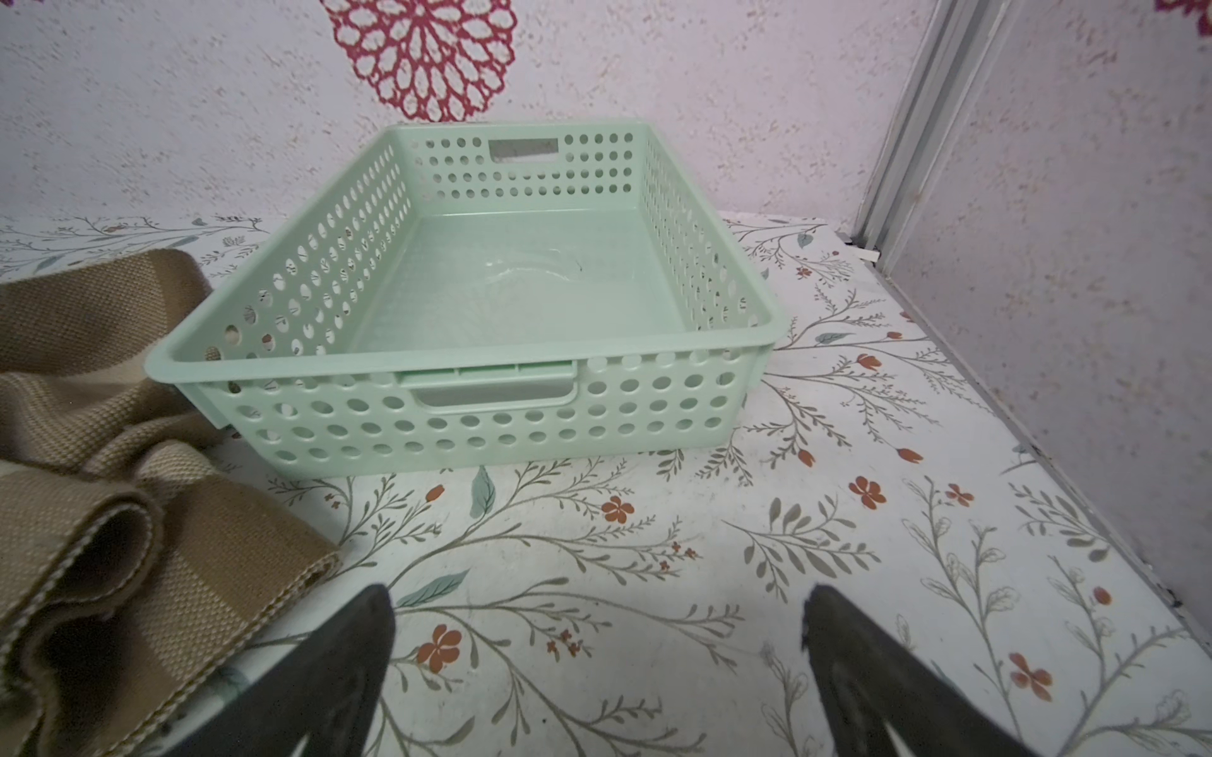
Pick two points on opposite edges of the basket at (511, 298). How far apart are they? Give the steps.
Real size: about 25.3 cm
Edge pixels: (189, 314), (755, 271)
Size in the image = sqrt((755 - 189)^2 + (314 - 271)^2) = 568 px
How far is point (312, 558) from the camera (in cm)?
17.4
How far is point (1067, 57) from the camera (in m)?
0.28
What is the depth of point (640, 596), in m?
0.18
